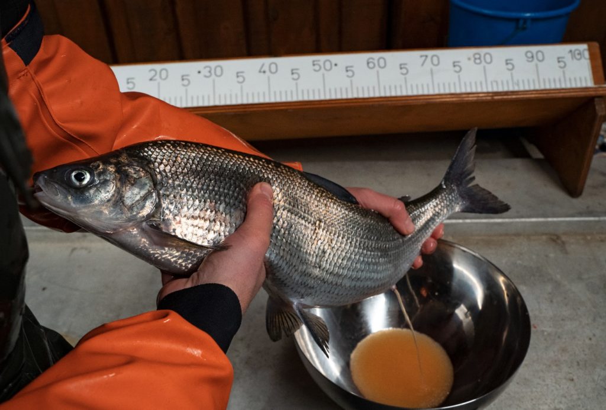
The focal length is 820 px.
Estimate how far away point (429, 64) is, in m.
1.52
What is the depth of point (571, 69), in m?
1.53
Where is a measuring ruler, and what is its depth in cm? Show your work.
Position in the image: (362, 73)
Opposite edges: (122, 84), (587, 66)
Size in the image = sqrt((587 - 122)^2 + (84 - 66)^2) = 465 px
Real size: about 86.0 cm
Distance = focal length * real size / size in the image = 820 * 86.0 / 465 = 151.7 cm
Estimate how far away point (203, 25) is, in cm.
190.9
